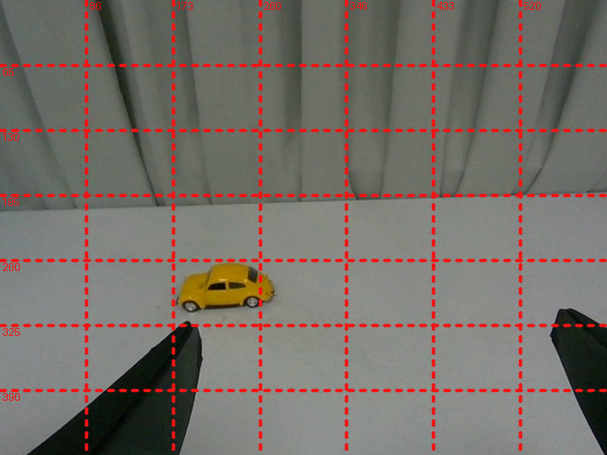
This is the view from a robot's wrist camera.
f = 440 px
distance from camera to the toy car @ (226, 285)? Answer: 47 cm.
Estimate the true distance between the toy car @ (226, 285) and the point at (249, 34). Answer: Close to 31 cm.
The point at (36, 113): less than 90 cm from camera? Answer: yes
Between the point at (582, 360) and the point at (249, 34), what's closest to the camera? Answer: Looks like the point at (582, 360).
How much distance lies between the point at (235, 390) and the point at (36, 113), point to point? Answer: Looks like 47 cm.
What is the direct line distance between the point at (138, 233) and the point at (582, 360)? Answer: That's roughly 65 cm.
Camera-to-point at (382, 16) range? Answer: 54 cm or so.
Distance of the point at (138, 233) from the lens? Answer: It's roughly 66 cm from the lens.
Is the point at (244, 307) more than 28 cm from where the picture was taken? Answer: yes
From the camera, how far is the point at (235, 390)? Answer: That's 40 cm.
